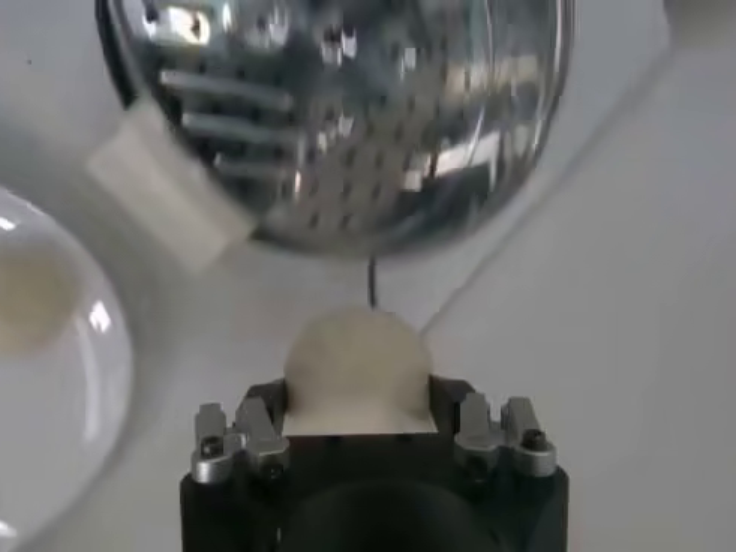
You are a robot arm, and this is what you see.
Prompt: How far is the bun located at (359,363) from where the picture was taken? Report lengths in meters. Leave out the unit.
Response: 0.230

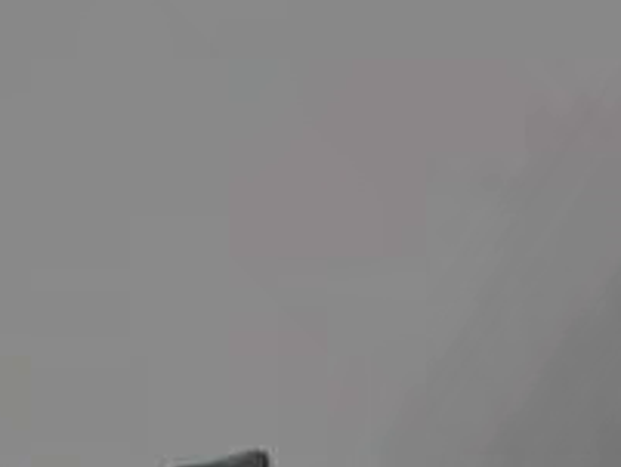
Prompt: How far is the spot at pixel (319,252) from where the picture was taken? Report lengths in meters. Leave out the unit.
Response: 0.597

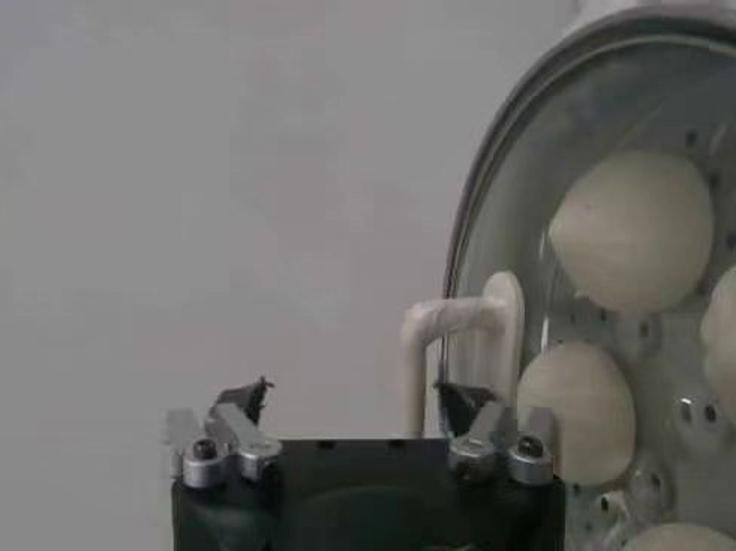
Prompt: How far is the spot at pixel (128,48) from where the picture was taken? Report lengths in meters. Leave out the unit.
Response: 0.498

